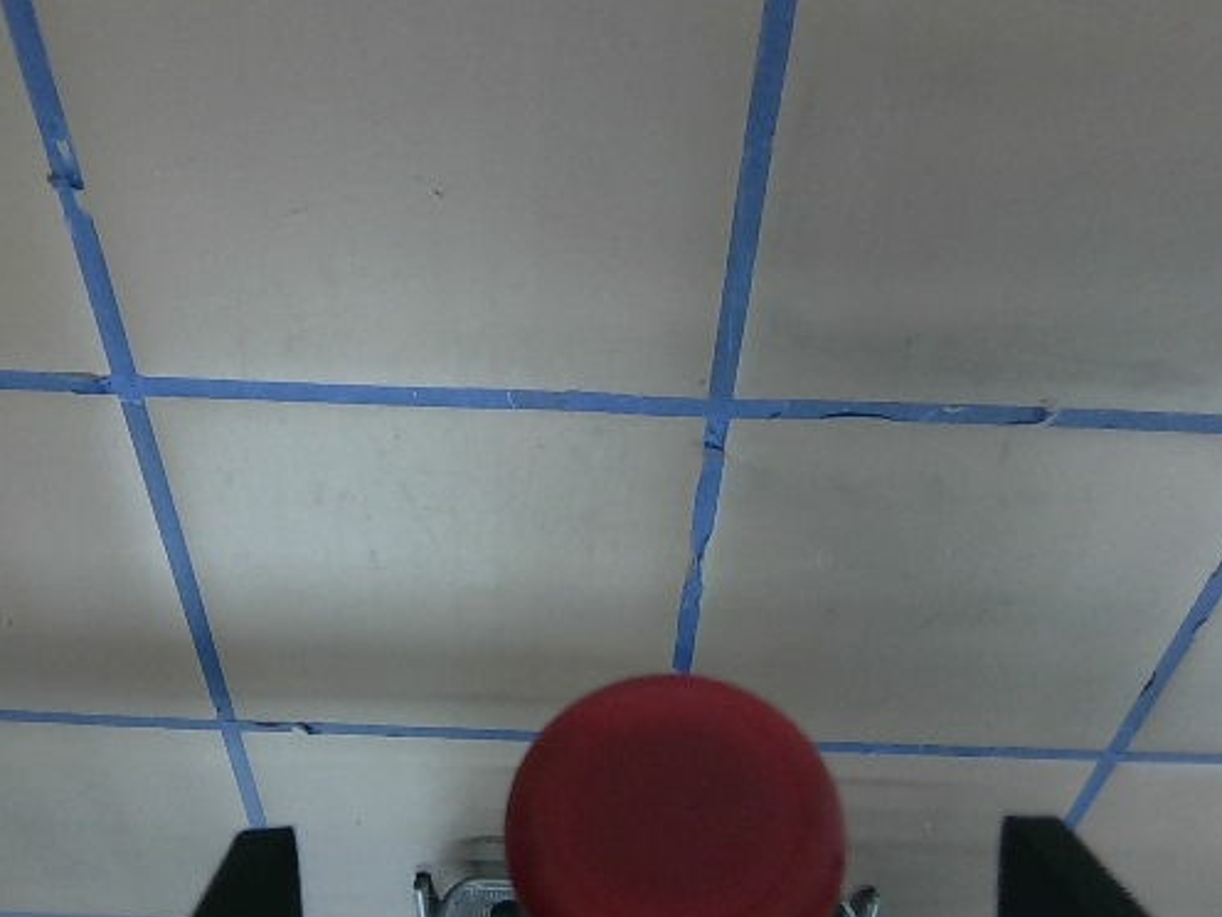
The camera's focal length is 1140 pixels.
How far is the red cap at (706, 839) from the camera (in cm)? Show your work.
Real span ~ 3.9 cm
Edges: (506, 839), (843, 839)
Span in pixels = 843 - 506 = 337 px
Depth = focal length * real span / span in pixels = 1140 * 3.9 / 337 = 13.2 cm
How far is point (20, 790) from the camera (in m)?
0.669
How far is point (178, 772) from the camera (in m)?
0.652
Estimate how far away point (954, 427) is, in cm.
46.4
